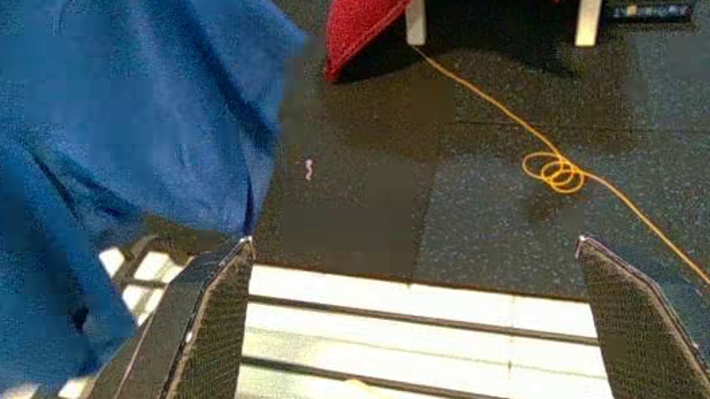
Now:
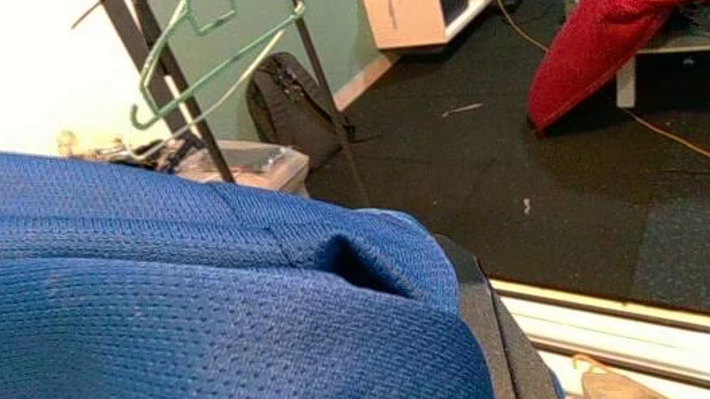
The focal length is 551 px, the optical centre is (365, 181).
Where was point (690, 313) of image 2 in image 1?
[472, 291]
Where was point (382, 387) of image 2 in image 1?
out of view
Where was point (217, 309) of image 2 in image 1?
out of view
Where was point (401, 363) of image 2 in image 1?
out of view
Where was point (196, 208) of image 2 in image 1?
moved
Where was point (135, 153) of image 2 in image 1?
out of view
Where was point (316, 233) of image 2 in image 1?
moved
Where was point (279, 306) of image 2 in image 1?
out of view
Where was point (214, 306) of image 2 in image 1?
out of view
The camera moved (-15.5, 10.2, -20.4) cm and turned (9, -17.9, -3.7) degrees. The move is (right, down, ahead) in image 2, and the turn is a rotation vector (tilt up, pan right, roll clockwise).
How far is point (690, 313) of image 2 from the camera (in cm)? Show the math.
Match in image 1: (472, 291)
Lens distortion: small
With the camera's turn undone = (472, 291) rotated by (-9, 17.9, 3.7) degrees = (668, 420)
Disparity in y = 420 − 313 = 107 px
Pixels from centre = 420 − 181 = 239 px
Depth = (focal length × move down − pixels from centre × move ahead) / disparity = (551 × 10.2 − 239 × (-20.4)) / 107 = (5620.2 − (-4875.6)) / 107 = 10495.8 / 107 = 98.1 cm
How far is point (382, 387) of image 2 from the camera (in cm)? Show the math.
Match in image 1: out of view, so can't triangulate
Depth ≈ 6.1 cm
